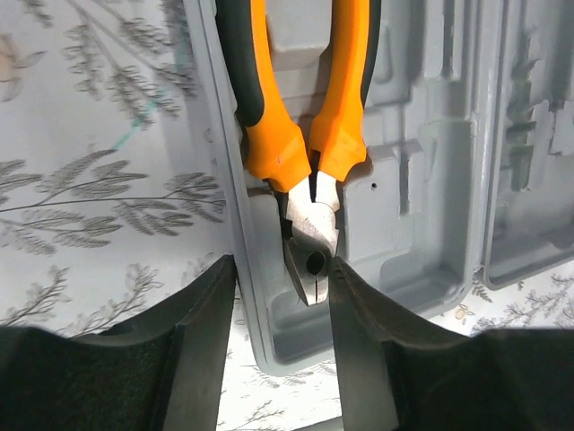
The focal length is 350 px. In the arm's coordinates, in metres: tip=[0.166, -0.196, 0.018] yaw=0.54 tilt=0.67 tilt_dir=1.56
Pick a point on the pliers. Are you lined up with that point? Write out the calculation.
Pliers: pixel (278, 159)
Where the gripper would land if lowered vertically: (280, 263)
Offset right in the image ≈ -0.004 m
Offset up in the image ≈ 0.046 m
Image right, in the arm's axes = (cos(yaw), sin(yaw)) = (cos(0.54), sin(0.54)) = (0.858, 0.514)
Image up, in the arm's axes = (-sin(yaw), cos(yaw)) = (-0.514, 0.858)
Move = offset right × image right + offset up × image up = -0.004 × (0.858, 0.514) + 0.046 × (-0.514, 0.858) = (-0.027, 0.037) m
Goal = tip + move = (0.166, -0.196) + (-0.027, 0.037) = (0.139, -0.159) m
Length of the move = √((-0.027)² + 0.037²) = 0.046 m
Lined up (within 0.02 m)? 0.046 ≥ 0.02, so no
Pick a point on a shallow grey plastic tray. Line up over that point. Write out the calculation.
Shallow grey plastic tray: pixel (461, 197)
Where the gripper would land if lowered vertically: (280, 263)
Offset right in the image ≈ 0.094 m
Offset up in the image ≈ 0.022 m
Image right, in the arm's axes = (cos(yaw), sin(yaw)) = (cos(0.54), sin(0.54)) = (0.858, 0.514)
Image up, in the arm's axes = (-sin(yaw), cos(yaw)) = (-0.514, 0.858)
Move = offset right × image right + offset up × image up = 0.094 × (0.858, 0.514) + 0.022 × (-0.514, 0.858) = (0.069, 0.067) m
Goal = tip + move = (0.166, -0.196) + (0.069, 0.067) = (0.235, -0.129) m
Length of the move = √(0.069² + 0.067²) = 0.096 m
Already lined up (within 0.02 m)? 0.096 ≥ 0.02, so no
